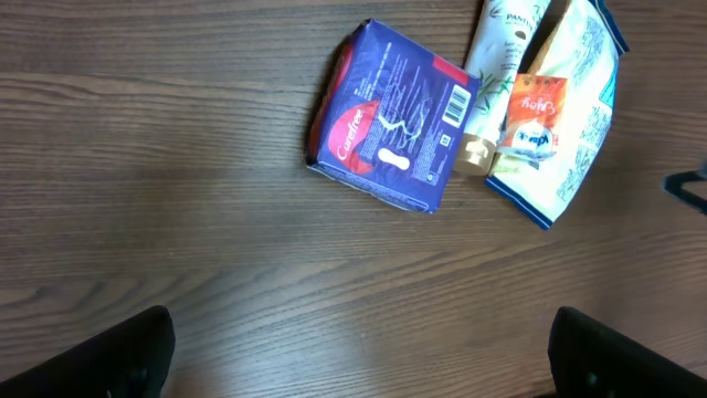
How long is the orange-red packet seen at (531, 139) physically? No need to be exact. about 8 cm
